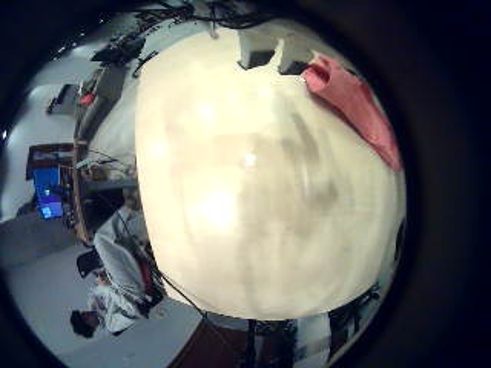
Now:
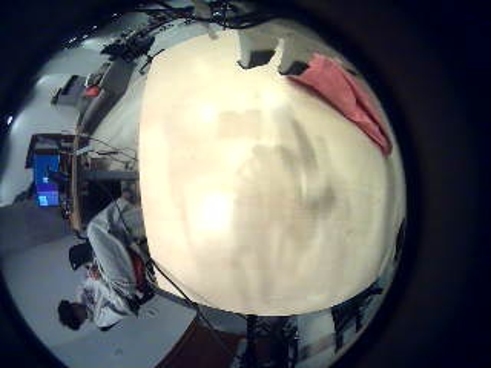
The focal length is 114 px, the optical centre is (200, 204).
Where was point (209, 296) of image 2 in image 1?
[213, 300]
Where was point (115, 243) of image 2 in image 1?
[122, 251]
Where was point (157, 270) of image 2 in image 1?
[162, 278]
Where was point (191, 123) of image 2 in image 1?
[183, 146]
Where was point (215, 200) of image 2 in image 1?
[212, 222]
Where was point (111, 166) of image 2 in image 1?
[111, 174]
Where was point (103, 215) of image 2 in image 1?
[108, 225]
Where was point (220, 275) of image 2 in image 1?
[220, 285]
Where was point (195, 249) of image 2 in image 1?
[197, 263]
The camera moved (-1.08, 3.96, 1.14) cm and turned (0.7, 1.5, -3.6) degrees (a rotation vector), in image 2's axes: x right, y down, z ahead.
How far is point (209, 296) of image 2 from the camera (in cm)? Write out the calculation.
In image 1: (213, 300)
Lens distortion: too large to triangulate
Estimated depth ≈ 20.3 cm
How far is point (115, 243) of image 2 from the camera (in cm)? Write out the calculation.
In image 1: (122, 251)
Lens distortion: too large to triangulate
Estimated depth ≈ 64.6 cm
